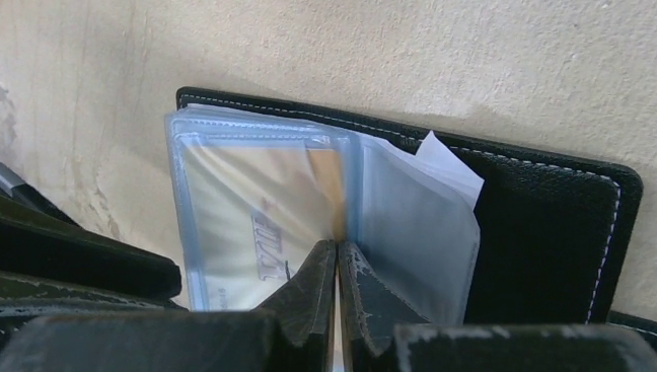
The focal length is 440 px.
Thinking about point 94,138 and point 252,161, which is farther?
point 94,138

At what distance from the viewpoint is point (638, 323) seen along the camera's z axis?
4.15 inches

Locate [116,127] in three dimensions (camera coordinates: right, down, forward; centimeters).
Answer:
(-10.6, -2.9, 22.2)

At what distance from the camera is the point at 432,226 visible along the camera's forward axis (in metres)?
0.119

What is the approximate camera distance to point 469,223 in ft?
0.360

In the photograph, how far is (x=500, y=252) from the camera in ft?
0.381

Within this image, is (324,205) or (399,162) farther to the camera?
(324,205)

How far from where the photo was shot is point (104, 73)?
21.2cm

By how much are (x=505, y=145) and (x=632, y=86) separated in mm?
30

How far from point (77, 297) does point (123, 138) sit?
0.120 meters

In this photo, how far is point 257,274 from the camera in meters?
0.166

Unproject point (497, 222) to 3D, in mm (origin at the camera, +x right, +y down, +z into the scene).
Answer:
(44, 10, 114)

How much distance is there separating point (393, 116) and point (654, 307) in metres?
0.082

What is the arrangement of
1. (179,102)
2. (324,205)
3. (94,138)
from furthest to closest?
(94,138), (179,102), (324,205)

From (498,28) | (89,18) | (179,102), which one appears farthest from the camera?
(89,18)

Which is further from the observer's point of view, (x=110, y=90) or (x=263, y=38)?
(x=110, y=90)

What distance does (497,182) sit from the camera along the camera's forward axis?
0.111 m

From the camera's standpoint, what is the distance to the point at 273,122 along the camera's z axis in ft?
0.471

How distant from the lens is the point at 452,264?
0.117m

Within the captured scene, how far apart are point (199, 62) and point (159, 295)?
0.088m

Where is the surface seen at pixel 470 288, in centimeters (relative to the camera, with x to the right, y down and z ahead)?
(4.1, 2.9, 12.4)

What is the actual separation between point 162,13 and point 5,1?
143 millimetres
